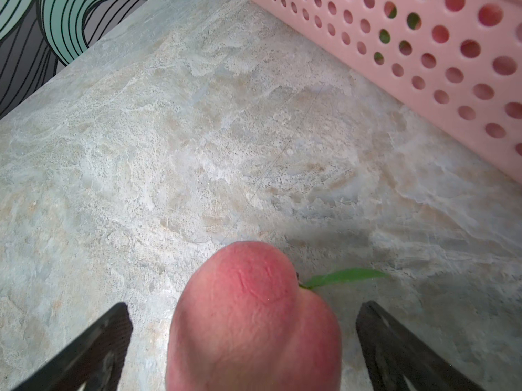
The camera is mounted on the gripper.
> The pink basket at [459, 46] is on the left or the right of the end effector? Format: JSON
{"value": "right"}
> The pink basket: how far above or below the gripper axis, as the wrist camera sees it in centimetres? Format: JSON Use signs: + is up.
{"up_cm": 9.3}
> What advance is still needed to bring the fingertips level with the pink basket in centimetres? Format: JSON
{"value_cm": 6.0}
